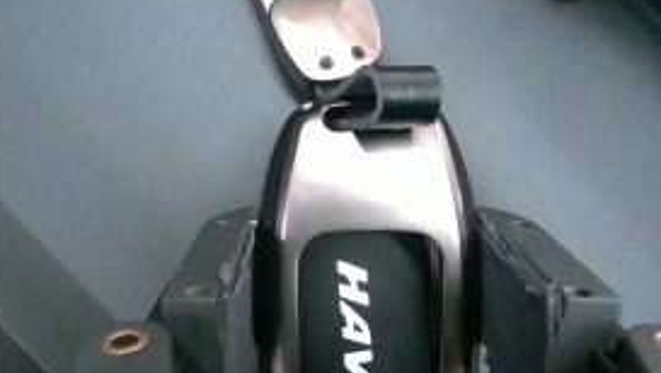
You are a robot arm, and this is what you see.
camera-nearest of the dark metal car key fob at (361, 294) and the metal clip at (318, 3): dark metal car key fob
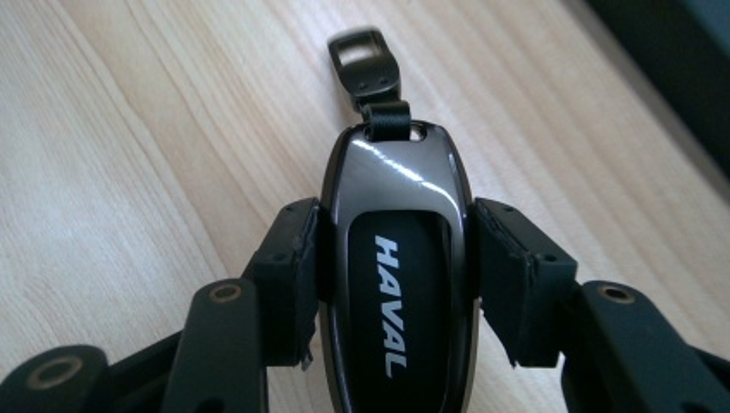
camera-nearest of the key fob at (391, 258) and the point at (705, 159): key fob at (391, 258)
